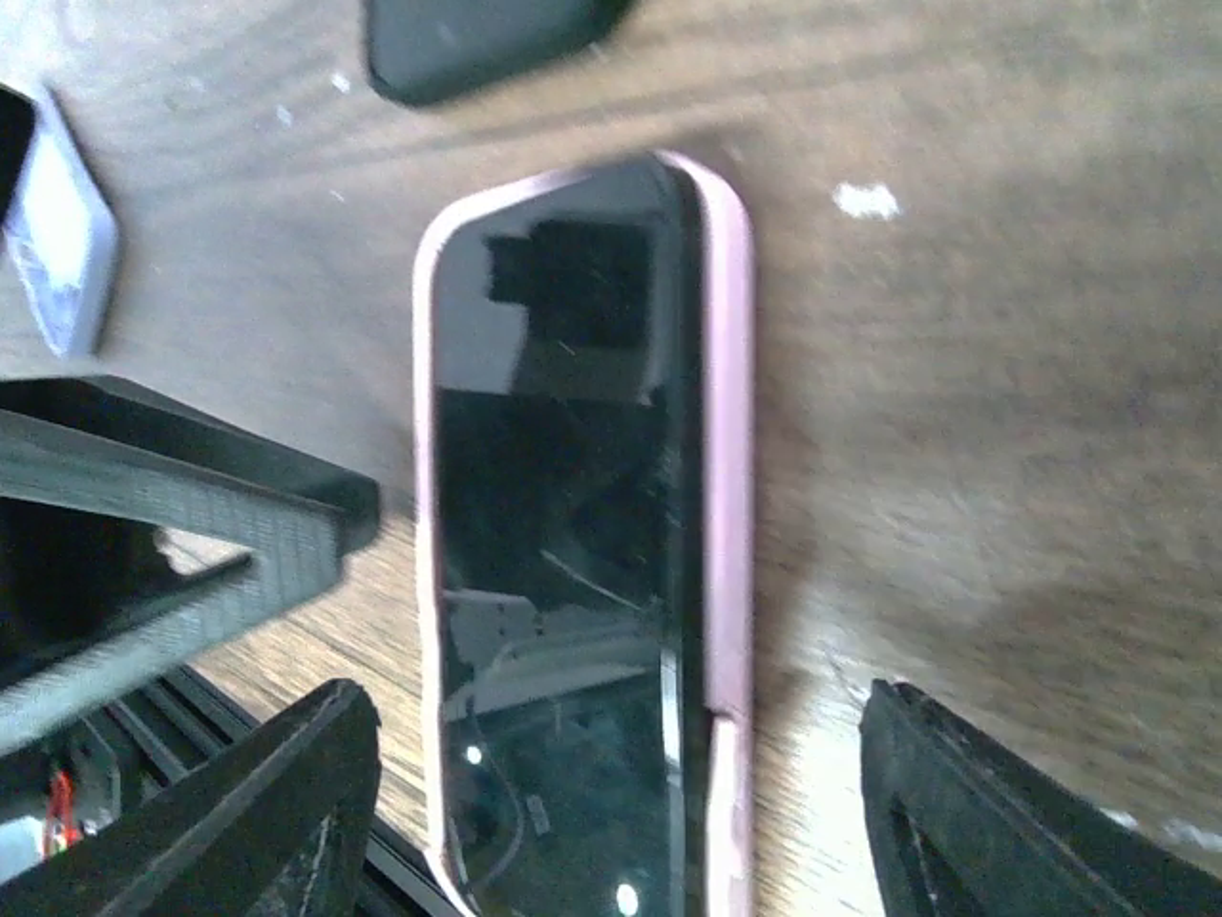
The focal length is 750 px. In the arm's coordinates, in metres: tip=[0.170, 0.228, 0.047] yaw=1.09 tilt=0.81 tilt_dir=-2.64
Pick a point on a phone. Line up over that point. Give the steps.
Phone: pixel (583, 344)
Where the gripper would land: (730, 678)
Offset right in the picture ≈ -0.026 m
Offset up in the picture ≈ 0.053 m
Picture right, in the arm's axes = (cos(yaw), sin(yaw)) = (cos(1.09), sin(1.09)) = (0.462, 0.887)
Picture up, in the arm's axes = (-sin(yaw), cos(yaw)) = (-0.887, 0.462)
Move = offset right · picture right + offset up · picture up = -0.026 · (0.462, 0.887) + 0.053 · (-0.887, 0.462) = (-0.059, 0.001) m
New position = tip + move = (0.170, 0.228) + (-0.059, 0.001) = (0.111, 0.229) m
Distance to move = √((-0.059)² + 0.001²) = 0.059 m
Lined up already (within 0.02 m)? 0.059 ≥ 0.02, so no
